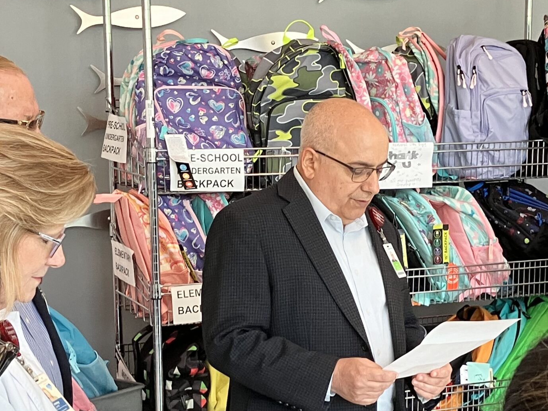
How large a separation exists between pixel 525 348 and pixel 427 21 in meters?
1.54

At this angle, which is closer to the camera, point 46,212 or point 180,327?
point 46,212

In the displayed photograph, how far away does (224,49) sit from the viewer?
3.23 metres

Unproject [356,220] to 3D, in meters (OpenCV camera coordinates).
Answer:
(0.21, 0.04, 2.38)

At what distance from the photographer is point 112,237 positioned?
3379mm

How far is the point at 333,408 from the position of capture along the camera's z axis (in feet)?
7.37

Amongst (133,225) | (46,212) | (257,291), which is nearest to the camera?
(46,212)

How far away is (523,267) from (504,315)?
9.8 inches

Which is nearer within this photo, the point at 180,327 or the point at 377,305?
the point at 377,305

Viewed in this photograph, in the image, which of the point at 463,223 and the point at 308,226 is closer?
the point at 308,226

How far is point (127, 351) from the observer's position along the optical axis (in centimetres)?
374

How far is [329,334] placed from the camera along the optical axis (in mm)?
2250

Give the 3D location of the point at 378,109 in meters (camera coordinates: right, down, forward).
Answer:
(0.37, -0.34, 3.26)

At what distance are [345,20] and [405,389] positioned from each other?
5.39 ft

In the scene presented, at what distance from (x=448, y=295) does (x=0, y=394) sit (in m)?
2.08

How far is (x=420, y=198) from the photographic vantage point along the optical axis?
10.8ft

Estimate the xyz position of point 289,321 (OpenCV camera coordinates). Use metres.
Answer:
(0.04, 0.29, 2.27)

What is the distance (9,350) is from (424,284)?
2.10 metres

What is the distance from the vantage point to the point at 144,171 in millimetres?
3073

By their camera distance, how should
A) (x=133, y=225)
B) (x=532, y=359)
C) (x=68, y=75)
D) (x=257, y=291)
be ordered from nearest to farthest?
(x=532, y=359)
(x=257, y=291)
(x=133, y=225)
(x=68, y=75)

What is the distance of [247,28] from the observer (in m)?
3.89

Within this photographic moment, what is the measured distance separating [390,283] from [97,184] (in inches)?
72.6

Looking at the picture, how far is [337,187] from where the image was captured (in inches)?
91.4
